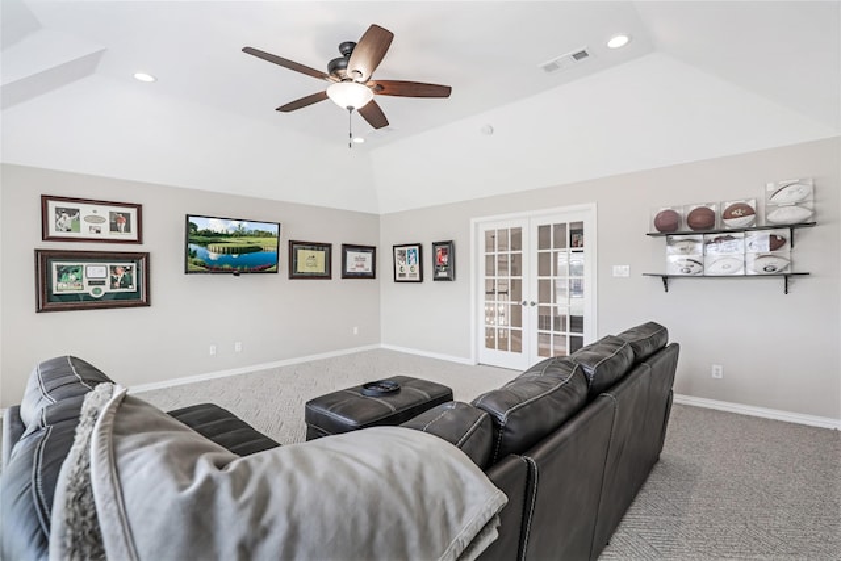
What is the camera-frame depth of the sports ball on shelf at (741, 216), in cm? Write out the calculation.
Edge pixels: (721, 214), (756, 214)
True size across the line of sight ≈ 31.1 cm
Size in the image = 756 − 721 = 35 px
Focal length ≈ 390 px
Depth = focal length × true size ÷ size in the image = 390 × 31.1 ÷ 35 = 346.5 cm
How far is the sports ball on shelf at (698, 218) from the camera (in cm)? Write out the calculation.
Edge pixels: (685, 218), (715, 218)
True size across the line of sight ≈ 27.4 cm
Size in the image = 715 − 685 = 30 px
Depth = focal length × true size ÷ size in the image = 390 × 27.4 ÷ 30 = 356.2 cm
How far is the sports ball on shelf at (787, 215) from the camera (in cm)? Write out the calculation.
Edge pixels: (766, 215), (814, 214)
True size across the line of sight ≈ 39.5 cm
Size in the image = √((814 − 766)² + (215 − 214)²) = 48 px
Depth = focal length × true size ÷ size in the image = 390 × 39.5 ÷ 48 = 320.9 cm
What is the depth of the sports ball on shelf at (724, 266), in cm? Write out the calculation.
Edge pixels: (704, 266), (744, 266)
True size across the line of sight ≈ 36.7 cm
Size in the image = 744 − 704 = 40 px
Depth = focal length × true size ÷ size in the image = 390 × 36.7 ÷ 40 = 357.8 cm
